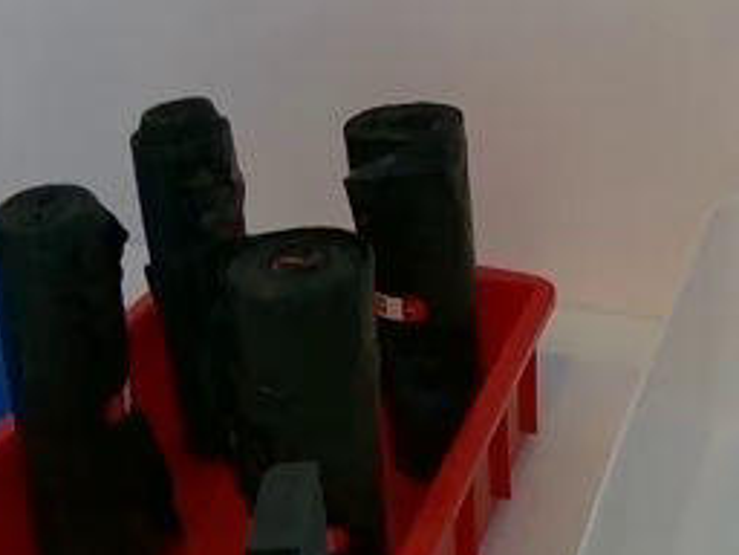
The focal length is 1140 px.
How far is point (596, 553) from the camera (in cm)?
30.8
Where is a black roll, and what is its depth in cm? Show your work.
Location: (102, 498)
Edges: (14, 410), (128, 389)
Span in pixels = sqrt((128 - 14)**2 + (410 - 389)**2) = 116 px
Real span ~ 3.7 cm
Distance = focal length * real span / span in pixels = 1140 * 3.7 / 116 = 36.4 cm
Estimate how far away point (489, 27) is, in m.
0.58
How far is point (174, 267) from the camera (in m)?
0.46
